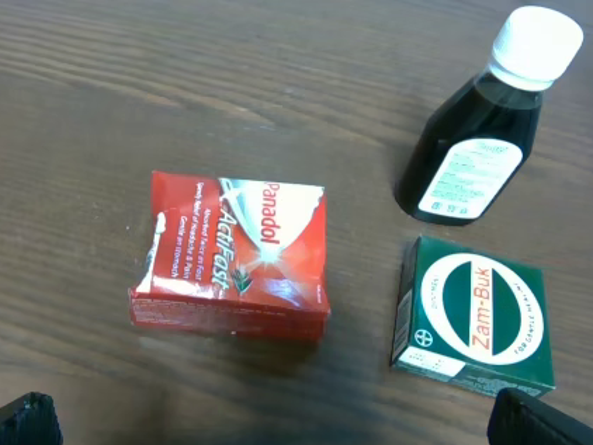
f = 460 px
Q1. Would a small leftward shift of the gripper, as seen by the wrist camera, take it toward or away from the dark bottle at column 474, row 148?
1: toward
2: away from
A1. 2: away from

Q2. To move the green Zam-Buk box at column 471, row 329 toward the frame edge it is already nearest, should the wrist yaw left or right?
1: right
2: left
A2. 2: left

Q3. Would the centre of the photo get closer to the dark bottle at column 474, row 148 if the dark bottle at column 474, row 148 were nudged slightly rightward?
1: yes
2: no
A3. 2: no

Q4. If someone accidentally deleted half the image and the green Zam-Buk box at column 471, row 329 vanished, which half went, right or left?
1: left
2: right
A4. 2: right

